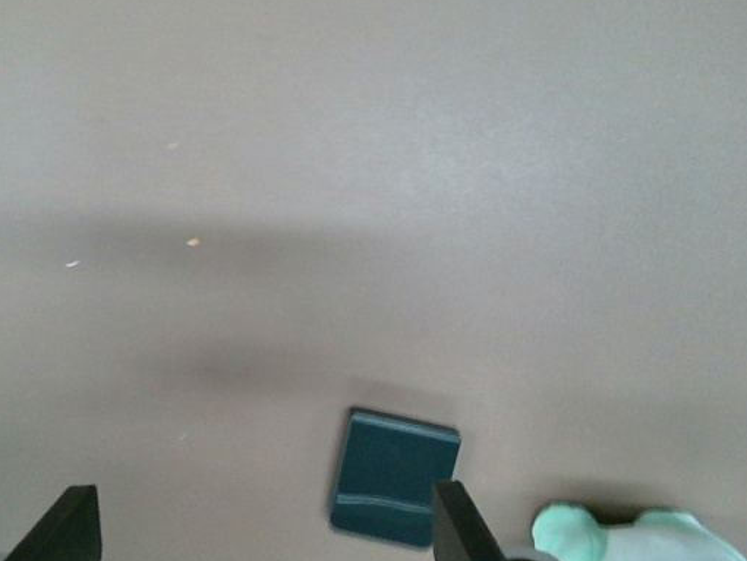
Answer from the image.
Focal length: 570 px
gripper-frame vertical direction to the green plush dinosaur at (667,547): Down.
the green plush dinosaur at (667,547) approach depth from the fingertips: 12.5 centimeters.
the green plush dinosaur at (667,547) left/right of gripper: Right.
